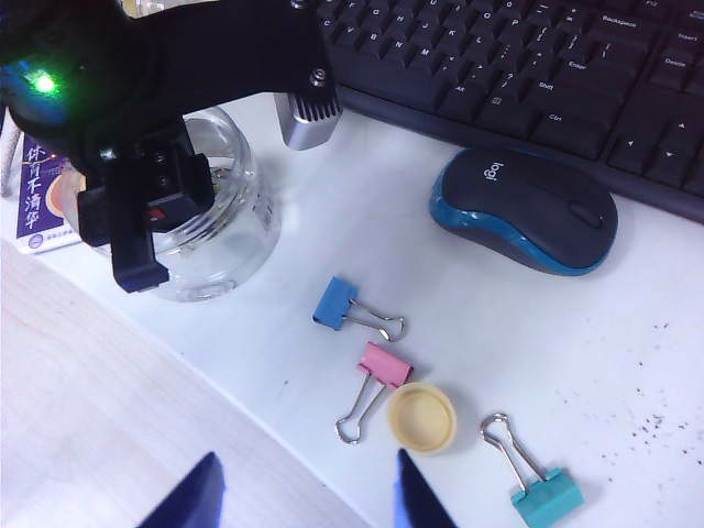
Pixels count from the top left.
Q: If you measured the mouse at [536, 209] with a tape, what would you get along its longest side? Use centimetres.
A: 9.5
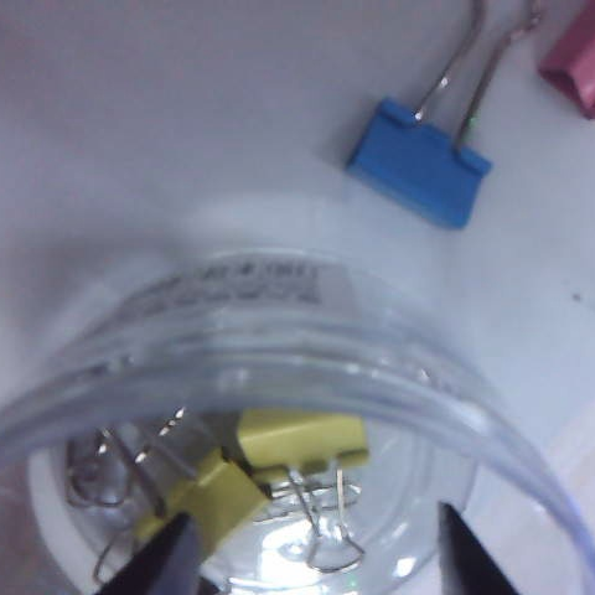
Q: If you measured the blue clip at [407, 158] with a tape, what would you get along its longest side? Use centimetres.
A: 2.5
